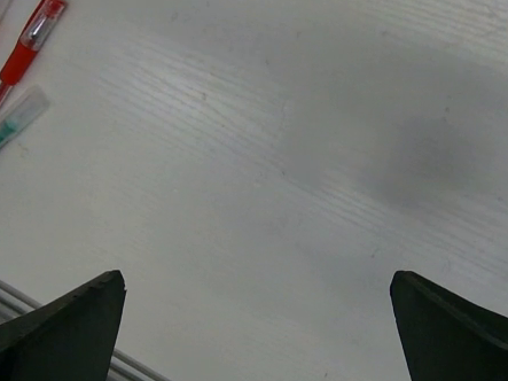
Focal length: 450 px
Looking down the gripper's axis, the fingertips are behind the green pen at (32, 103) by 14.9 cm.
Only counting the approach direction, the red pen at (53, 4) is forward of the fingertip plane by 16.8 cm.
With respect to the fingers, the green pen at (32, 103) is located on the left.
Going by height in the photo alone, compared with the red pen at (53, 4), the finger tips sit lower.
